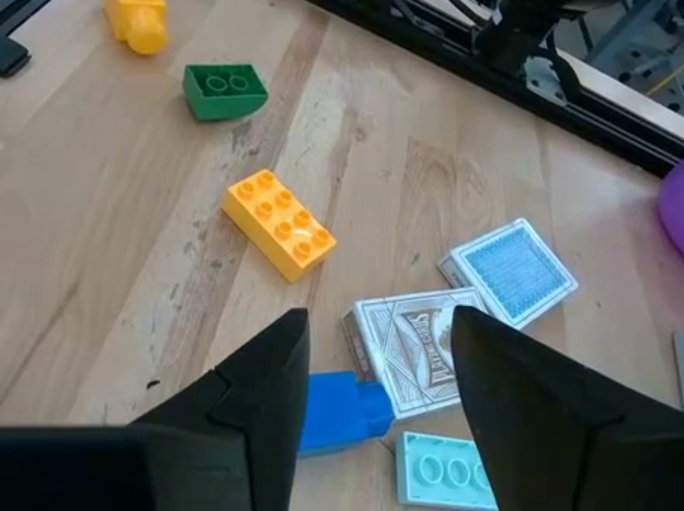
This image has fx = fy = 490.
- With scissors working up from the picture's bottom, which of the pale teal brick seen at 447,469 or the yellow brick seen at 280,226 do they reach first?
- The pale teal brick
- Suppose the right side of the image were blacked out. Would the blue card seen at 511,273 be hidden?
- Yes
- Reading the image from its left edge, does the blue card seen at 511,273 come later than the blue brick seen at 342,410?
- Yes
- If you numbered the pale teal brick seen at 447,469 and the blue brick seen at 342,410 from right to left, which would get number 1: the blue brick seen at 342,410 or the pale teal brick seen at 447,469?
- The pale teal brick
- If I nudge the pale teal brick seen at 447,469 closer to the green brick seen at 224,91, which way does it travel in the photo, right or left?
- Left
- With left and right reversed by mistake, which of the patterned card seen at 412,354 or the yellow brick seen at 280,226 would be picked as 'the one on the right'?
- The yellow brick
